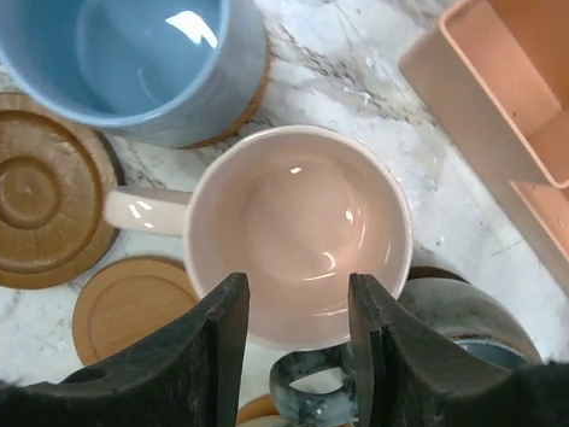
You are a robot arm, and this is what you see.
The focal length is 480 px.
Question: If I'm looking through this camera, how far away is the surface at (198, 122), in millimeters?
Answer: 212 millimeters

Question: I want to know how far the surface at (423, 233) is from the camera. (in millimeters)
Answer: 274 millimeters

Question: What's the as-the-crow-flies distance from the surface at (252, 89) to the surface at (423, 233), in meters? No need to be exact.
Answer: 0.13 meters

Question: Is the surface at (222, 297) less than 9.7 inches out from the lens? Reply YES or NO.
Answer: YES

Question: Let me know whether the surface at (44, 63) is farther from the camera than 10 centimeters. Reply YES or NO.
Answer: YES

